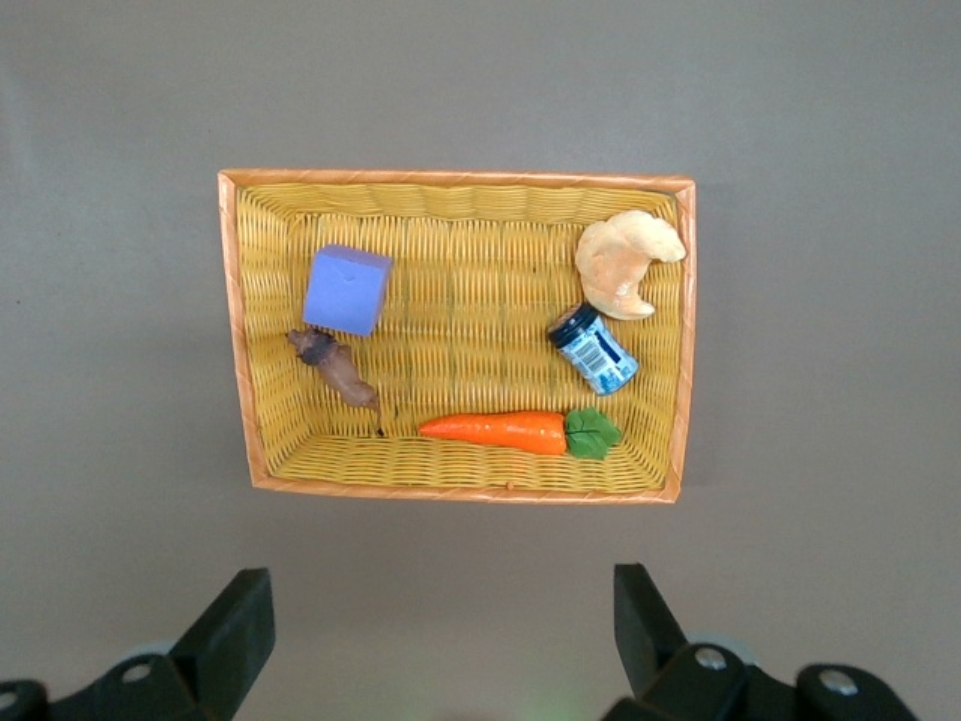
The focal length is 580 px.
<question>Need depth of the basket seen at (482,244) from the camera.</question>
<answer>53.7cm.</answer>
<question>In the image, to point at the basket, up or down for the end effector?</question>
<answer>Move the hand up.</answer>
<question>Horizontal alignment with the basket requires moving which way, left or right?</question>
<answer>Right, no doubt.</answer>
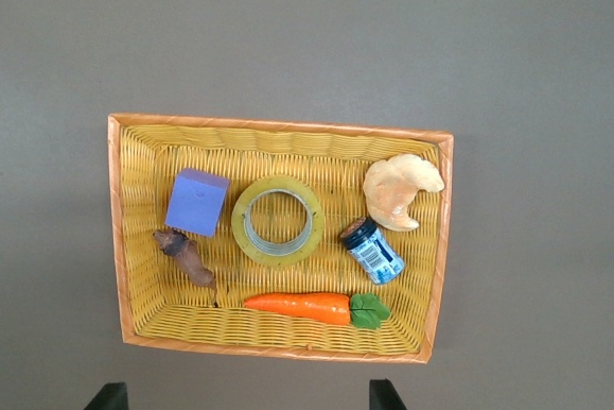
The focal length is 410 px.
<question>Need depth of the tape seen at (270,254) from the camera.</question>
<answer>50.5cm.</answer>
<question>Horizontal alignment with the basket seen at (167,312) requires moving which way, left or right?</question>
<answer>Left, no doubt.</answer>
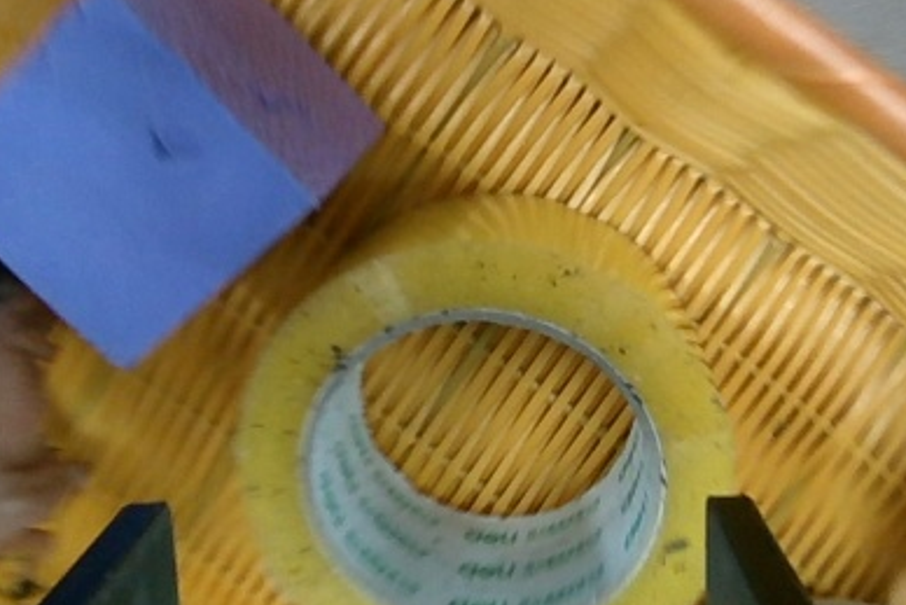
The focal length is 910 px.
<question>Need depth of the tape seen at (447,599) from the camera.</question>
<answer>22.0cm.</answer>
